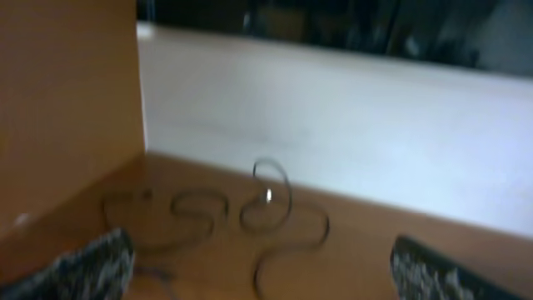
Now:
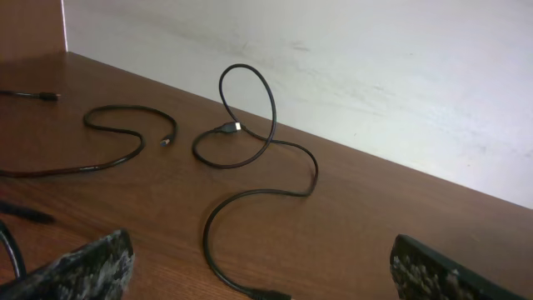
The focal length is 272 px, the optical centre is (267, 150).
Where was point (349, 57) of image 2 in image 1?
[343, 135]
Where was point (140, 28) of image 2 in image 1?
[194, 131]
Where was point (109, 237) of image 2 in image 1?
on the gripper
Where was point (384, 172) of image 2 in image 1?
[385, 217]
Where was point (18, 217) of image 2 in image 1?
[156, 277]
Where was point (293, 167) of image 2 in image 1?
[311, 223]
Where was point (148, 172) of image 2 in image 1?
[215, 241]
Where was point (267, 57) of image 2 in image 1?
[284, 141]
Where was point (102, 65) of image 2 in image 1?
[170, 157]
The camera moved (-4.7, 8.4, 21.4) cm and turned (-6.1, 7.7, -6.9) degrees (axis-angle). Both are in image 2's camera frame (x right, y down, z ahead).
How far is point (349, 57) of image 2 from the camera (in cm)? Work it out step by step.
In image 1: (343, 135)
Lens distortion: small
Without the rotation = (343, 135) rotated by (6.1, -7.7, 6.9) degrees = (308, 113)
Disparity in y = 113 - 57 = 56 px
Pixels from centre = 113 - 150 = -37 px
Depth = (focal length × move down - pixels from centre × move ahead) / disparity = (272 × 8.4 - (-37) × 21.4) / 56 = (2284.8 - (-791.8)) / 56 = 3076.6 / 56 = 54.9 cm
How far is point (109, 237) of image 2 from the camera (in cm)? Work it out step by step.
In image 1: it moves with the camera, so can't triangulate
Estimated depth ≈ 8.2 cm
